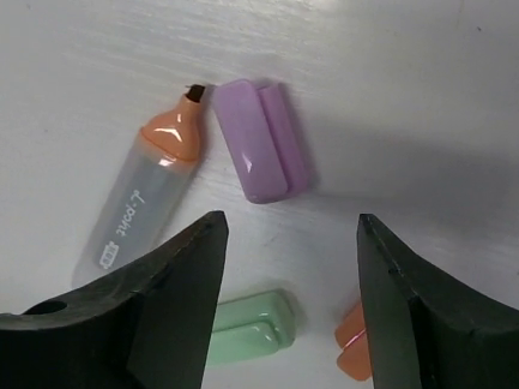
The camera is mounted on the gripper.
Measured across, the purple cap comes to 2 cm.
Straight-line distance, the purple cap at pixel <253, 114> to the orange-tipped highlighter at pixel <162, 159>: 4 cm.
In the real world, the longest dimension of the purple cap is about 4 cm.
